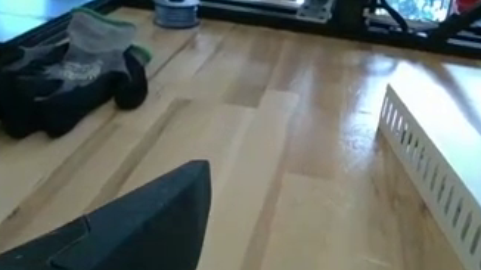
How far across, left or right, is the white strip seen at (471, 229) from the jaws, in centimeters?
right: 9.9 centimeters
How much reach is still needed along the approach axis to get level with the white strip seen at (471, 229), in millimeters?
183 millimeters
